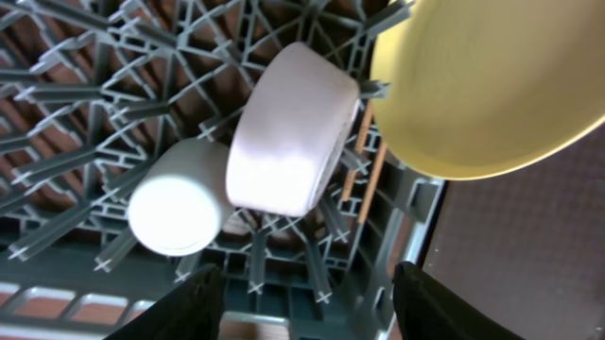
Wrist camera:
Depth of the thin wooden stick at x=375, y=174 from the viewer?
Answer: 29.6 cm
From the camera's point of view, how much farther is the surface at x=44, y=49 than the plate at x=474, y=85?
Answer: 6.0 cm
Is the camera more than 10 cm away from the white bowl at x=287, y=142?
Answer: yes
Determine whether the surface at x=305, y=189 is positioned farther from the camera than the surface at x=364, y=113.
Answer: no
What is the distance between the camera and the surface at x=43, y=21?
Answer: 24.3 cm
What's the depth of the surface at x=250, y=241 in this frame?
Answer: 31.1 cm
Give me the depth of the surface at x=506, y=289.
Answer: 36.9 cm
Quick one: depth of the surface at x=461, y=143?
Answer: 18.6 cm
